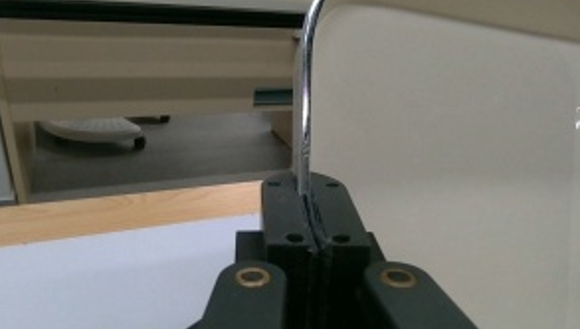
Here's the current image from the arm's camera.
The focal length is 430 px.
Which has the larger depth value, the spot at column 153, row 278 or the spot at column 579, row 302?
The spot at column 153, row 278
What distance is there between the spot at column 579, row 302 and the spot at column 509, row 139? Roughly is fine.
7 cm
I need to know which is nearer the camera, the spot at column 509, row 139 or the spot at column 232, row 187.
The spot at column 509, row 139
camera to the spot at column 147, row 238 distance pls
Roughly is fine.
36 cm
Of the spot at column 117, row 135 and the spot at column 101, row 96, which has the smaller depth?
The spot at column 101, row 96
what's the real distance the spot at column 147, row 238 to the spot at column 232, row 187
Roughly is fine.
15 cm
